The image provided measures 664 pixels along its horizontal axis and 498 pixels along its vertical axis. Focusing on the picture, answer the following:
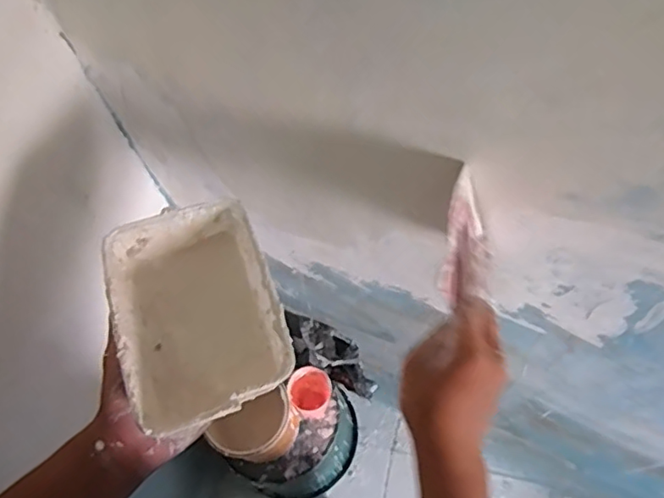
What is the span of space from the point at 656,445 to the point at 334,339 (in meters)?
0.545

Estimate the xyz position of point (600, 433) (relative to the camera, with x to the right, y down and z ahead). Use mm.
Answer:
(420, 289, 894)

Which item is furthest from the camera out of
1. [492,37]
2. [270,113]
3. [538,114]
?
[270,113]

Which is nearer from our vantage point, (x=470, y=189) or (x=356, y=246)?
(x=470, y=189)

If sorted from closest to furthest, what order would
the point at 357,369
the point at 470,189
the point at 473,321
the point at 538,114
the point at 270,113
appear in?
the point at 538,114 → the point at 473,321 → the point at 470,189 → the point at 270,113 → the point at 357,369

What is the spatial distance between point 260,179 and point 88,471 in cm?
34.7

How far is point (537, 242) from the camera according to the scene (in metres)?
0.498

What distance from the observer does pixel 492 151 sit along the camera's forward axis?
0.423m

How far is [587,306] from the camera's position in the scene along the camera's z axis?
561mm

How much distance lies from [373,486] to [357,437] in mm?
130

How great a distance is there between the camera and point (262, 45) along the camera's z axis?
0.444 meters

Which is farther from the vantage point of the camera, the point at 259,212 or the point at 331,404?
the point at 331,404

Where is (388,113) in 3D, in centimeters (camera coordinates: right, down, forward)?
(4.3, -10.3, 43.6)

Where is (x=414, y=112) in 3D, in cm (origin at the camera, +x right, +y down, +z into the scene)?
(6.1, -10.2, 42.4)

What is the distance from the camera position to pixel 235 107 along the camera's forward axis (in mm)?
544

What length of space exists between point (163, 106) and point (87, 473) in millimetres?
365

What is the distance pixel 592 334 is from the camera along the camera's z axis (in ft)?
2.000

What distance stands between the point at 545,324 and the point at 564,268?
14.1cm

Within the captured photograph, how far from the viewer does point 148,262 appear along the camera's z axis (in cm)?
49.8

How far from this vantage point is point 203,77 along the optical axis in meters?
0.525

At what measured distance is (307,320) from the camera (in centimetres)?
109.2

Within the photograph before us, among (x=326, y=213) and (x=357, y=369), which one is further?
(x=357, y=369)

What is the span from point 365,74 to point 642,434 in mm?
699
